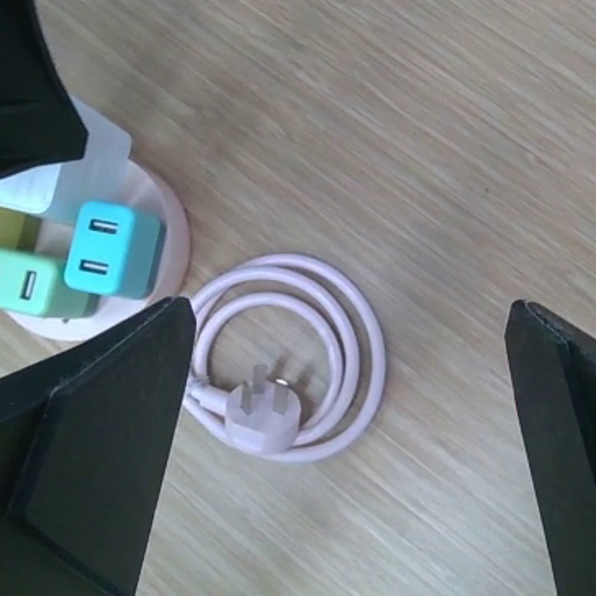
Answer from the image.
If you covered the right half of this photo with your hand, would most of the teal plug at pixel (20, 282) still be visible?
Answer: Yes
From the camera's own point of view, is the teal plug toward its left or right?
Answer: Left
